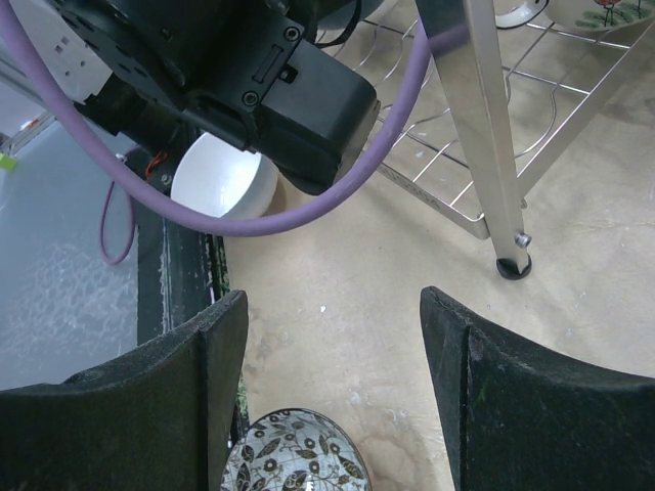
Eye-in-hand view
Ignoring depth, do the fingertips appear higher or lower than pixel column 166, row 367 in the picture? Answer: Higher
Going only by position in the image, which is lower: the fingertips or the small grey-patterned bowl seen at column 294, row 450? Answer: The small grey-patterned bowl seen at column 294, row 450
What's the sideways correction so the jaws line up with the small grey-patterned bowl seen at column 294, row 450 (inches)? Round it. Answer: Left 1 in
